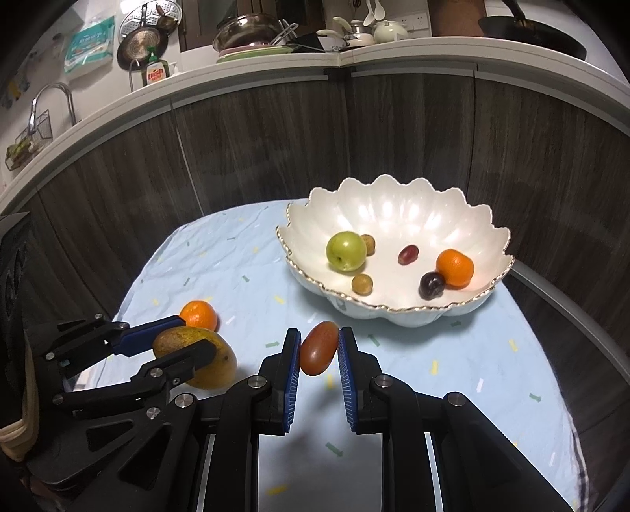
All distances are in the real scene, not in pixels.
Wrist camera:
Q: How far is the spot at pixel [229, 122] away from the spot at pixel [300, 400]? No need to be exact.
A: 55 centimetres.
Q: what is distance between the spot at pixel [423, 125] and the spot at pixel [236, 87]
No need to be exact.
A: 42 centimetres.
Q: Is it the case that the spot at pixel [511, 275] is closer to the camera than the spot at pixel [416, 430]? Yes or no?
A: No.
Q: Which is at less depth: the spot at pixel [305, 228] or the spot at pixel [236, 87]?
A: The spot at pixel [305, 228].
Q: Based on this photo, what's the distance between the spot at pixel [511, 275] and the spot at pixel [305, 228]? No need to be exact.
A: 40 centimetres.
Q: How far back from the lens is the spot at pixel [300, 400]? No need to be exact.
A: 19 centimetres.
